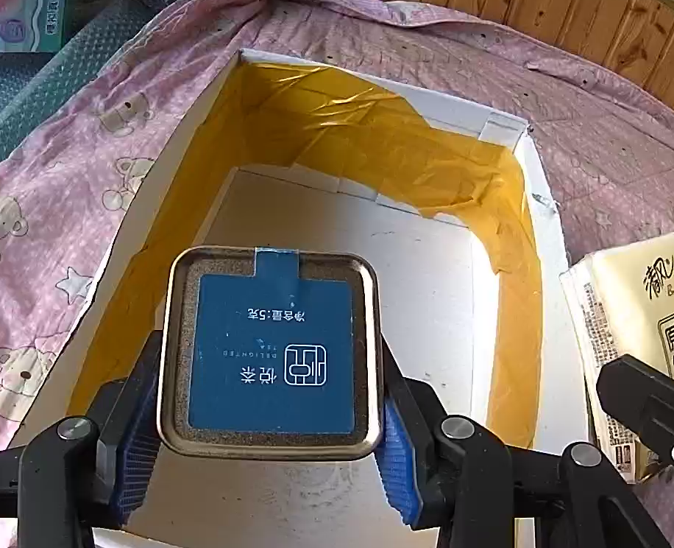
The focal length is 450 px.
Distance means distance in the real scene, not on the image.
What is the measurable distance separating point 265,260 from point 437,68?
53.0 cm

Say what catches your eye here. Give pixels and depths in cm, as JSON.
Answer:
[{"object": "box", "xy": [545, 233], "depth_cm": 25.1}, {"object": "tea tin", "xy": [271, 359], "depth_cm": 9.4}]

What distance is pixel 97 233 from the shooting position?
0.311m

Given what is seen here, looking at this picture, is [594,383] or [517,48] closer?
[594,383]

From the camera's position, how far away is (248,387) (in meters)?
0.091

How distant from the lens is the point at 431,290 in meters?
0.351

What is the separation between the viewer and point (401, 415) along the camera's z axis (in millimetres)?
90

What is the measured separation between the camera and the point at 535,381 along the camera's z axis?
8.89 inches

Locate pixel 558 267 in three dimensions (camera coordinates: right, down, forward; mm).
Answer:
(122, -1, 228)

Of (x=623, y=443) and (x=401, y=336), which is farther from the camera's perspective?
(x=401, y=336)

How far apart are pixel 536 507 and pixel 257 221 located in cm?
31.2

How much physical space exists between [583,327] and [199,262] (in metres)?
0.117

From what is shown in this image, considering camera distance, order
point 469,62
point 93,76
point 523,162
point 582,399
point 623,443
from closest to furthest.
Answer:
point 623,443 → point 582,399 → point 523,162 → point 93,76 → point 469,62

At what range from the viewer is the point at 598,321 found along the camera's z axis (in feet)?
0.406

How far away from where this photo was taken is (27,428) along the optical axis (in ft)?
0.429

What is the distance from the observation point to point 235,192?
364mm

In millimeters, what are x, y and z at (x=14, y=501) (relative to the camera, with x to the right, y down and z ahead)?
(-55, 44, 59)

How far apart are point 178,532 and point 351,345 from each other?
0.658ft
